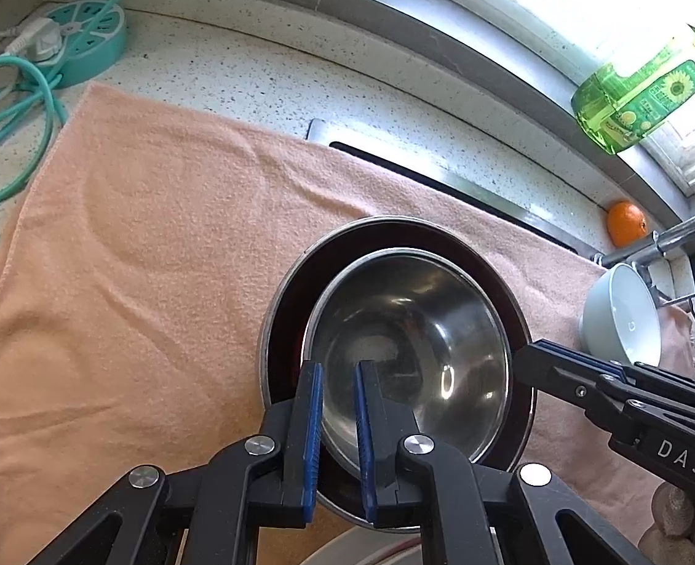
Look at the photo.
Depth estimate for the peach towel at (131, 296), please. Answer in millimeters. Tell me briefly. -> Roughly 184 mm.
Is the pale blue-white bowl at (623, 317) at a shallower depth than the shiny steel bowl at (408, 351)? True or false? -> false
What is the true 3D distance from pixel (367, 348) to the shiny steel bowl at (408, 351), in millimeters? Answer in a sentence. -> I get 23 mm.
